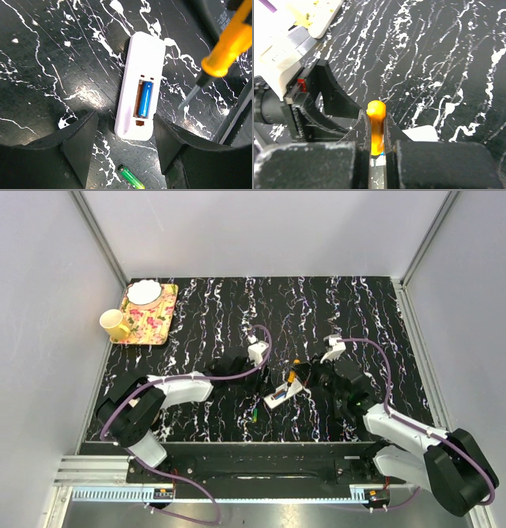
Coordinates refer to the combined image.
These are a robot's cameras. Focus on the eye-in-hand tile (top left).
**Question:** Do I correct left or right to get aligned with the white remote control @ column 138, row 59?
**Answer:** Right

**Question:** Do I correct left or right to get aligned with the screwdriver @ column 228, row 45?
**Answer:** Right

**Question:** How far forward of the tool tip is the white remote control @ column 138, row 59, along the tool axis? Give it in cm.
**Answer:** 7.2 centimetres

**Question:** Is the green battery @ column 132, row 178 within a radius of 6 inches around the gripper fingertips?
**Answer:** Yes

